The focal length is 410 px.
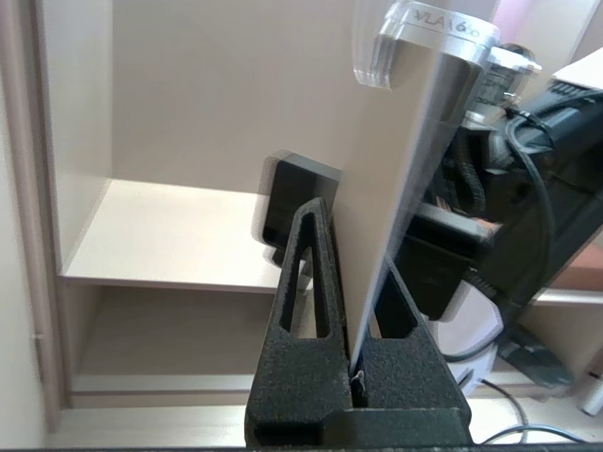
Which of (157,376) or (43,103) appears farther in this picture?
(157,376)

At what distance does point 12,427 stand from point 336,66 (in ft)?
3.521

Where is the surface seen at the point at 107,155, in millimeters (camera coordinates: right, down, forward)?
(-523, -191, 1099)

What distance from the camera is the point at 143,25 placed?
1.008 metres

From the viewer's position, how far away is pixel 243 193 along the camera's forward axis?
49.00 inches

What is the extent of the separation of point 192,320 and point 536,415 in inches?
42.60

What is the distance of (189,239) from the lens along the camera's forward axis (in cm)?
99.4

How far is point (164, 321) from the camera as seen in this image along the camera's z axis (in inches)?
46.06

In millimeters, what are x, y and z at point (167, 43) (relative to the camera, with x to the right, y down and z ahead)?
(-337, -460, 1034)

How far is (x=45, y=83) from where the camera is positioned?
636 mm

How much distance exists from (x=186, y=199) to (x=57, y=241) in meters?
0.434

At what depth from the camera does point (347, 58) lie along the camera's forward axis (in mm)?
1060

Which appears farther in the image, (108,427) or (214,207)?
(214,207)

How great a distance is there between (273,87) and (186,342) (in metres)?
0.740

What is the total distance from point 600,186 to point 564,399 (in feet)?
4.098

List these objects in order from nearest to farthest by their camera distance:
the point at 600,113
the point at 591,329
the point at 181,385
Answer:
the point at 600,113, the point at 181,385, the point at 591,329

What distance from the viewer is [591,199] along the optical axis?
0.400m

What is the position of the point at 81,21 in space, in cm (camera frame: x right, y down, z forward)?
(-42.5, -39.7, 78.8)

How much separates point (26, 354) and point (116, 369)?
12.25 inches

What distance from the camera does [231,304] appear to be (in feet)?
4.234

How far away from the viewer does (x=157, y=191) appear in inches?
45.53

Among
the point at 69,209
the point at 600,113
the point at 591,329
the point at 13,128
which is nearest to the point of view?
the point at 600,113

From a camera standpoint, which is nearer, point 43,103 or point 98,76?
point 43,103
